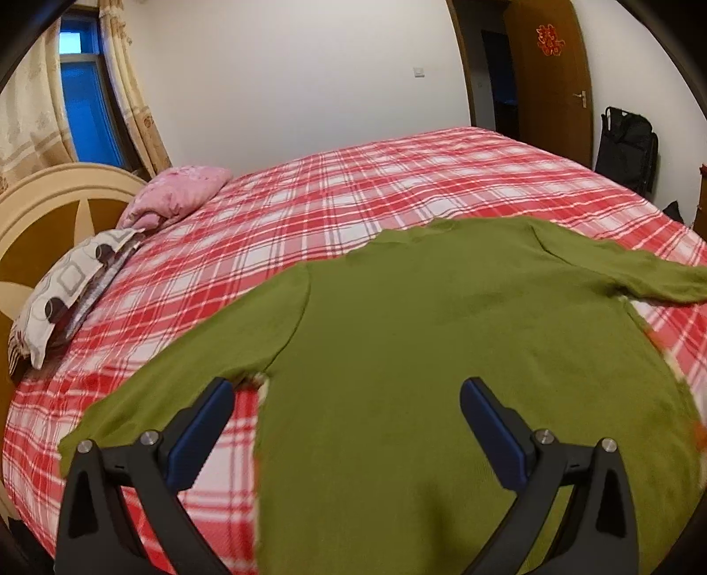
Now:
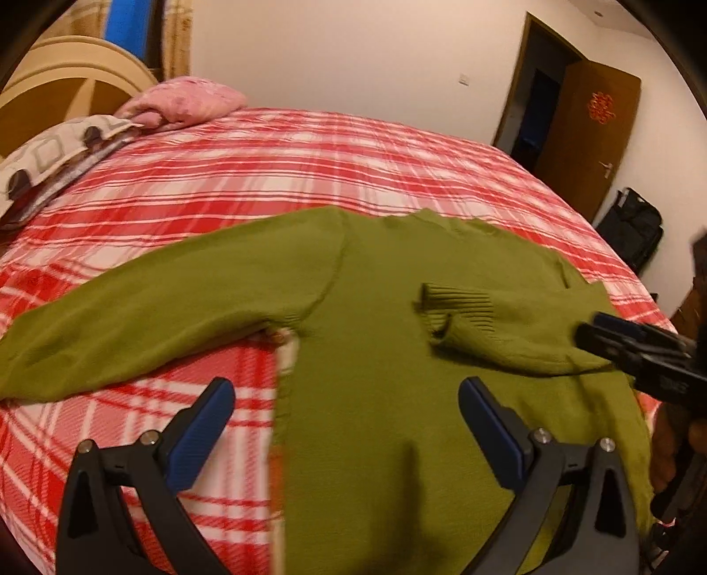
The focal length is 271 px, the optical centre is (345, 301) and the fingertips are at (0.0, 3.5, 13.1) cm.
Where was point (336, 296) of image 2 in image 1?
[298, 339]
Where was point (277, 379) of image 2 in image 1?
[258, 409]
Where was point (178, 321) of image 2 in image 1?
[195, 384]
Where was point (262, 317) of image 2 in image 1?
[241, 369]
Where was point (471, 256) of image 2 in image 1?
[431, 258]
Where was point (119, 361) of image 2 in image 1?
[163, 420]
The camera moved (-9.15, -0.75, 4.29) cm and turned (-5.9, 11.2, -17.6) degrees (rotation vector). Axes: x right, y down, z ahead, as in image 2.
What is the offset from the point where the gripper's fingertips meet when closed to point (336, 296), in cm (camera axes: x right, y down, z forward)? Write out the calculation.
Same point in image 1: (298, 339)
Lens distortion: small
Without the rotation = (298, 339) rotated by (5.9, -11.2, 17.6) degrees = (236, 287)
Disparity in x = 236 - 336 = -100 px
Pixels from centre = 236 - 345 = -109 px
Depth = (focal length * move right - pixels from centre * move ahead) / disparity = (271 * (-9.15) - (-109) * 4.29) / (-100) = (-2479.65 - (-467.61)) / (-100) = -2012.04 / (-100) = 20.1 cm
Right of the camera = (x - centre x) * depth / focal length = (336 - 345) * 20.1 / 271 = -0.7 cm
Down from the camera = (y - centre y) * depth / focal length = (296 - 301) * 20.1 / 271 = -0.4 cm
Offset = (right, down, depth) - fingertips = (-0.7, -0.4, 20.1) - (0.0, 3.5, 13.1) = (-0.7, -3.9, 7.0) cm
Between the fingers? no
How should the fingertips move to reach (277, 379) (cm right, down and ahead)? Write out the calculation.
Same point in image 1: (258, 409)
Lens distortion: too large to triangulate
Estimated depth: about 14.6 cm
Right of the camera: about -3.8 cm
Down from the camera: about 4.4 cm
Offset = (right, down, depth) - fingertips = (-3.8, 4.4, 14.6) - (0.0, 3.5, 13.1) = (-3.8, 0.9, 1.5) cm
Between the fingers? maybe
